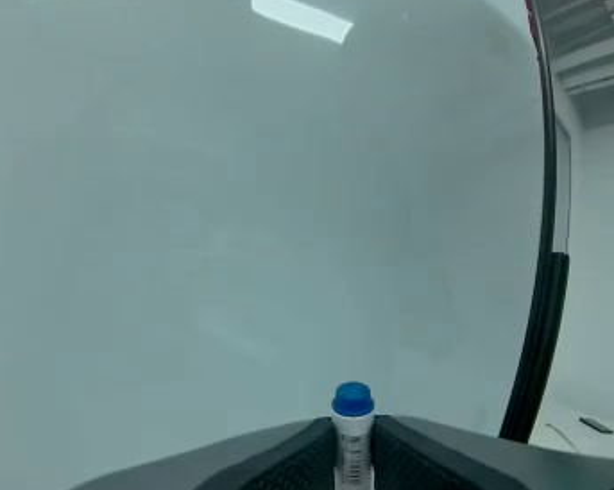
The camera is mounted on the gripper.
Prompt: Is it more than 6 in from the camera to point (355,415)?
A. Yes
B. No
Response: B. No

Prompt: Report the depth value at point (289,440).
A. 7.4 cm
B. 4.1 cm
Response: A. 7.4 cm

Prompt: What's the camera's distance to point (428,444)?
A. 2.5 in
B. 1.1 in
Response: A. 2.5 in

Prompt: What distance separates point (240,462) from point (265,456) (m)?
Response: 0.008 m

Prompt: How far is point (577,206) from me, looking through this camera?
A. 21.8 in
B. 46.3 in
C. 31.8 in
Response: B. 46.3 in

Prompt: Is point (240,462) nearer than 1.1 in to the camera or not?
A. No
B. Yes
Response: A. No

